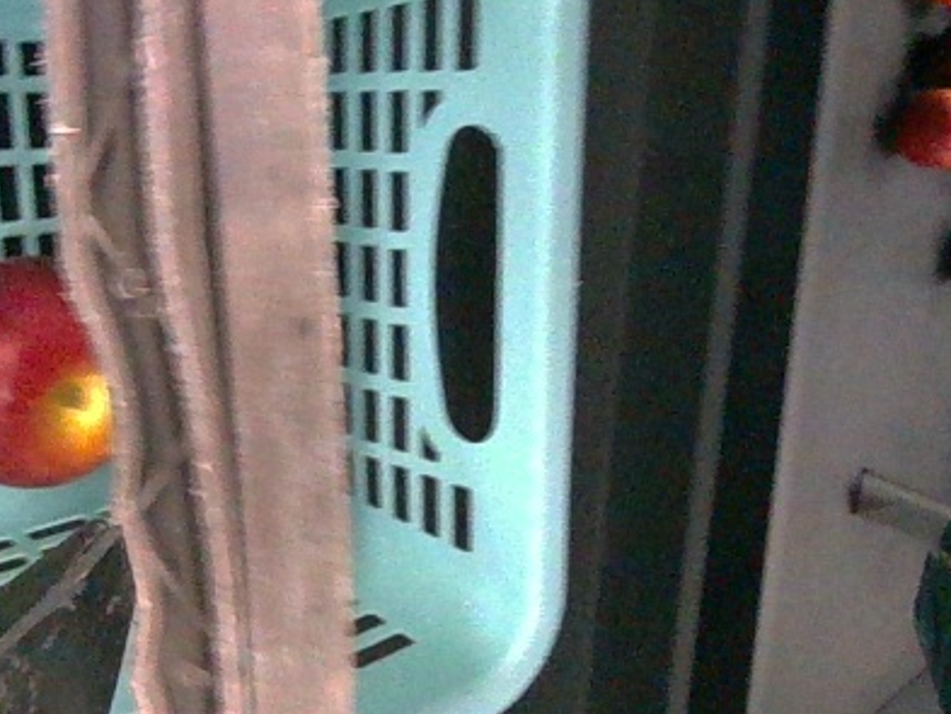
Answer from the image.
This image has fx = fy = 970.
Q1. Suppose a robot must pull the apple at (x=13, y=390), not push it, so it lines up with the image centre. Which side of the apple should the gripper hold, left or right? Format: JSON
A1. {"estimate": "right"}

Q2. A puck slides from the apple horizontally toward the right border of the image. Will it go over the image's central vertical line? Format: JSON
A2. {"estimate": "yes"}

